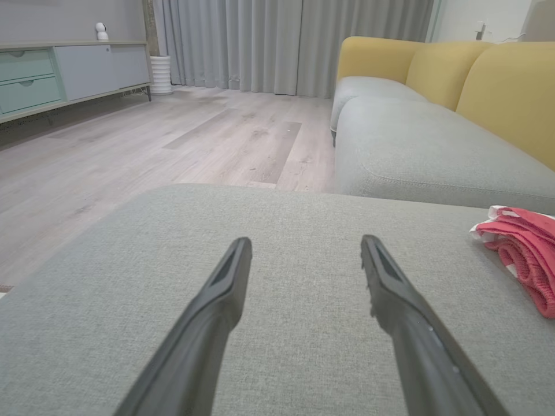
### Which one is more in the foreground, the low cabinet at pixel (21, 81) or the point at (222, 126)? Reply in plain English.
The low cabinet at pixel (21, 81) is nearer the lens.

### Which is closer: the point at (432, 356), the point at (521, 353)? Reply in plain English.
The point at (432, 356) is nearer the lens.

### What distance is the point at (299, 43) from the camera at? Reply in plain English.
Approximately 336 centimetres.

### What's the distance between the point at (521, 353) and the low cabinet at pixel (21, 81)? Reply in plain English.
Close to 229 centimetres.

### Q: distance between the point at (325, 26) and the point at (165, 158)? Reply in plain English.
They're about 271 centimetres apart.

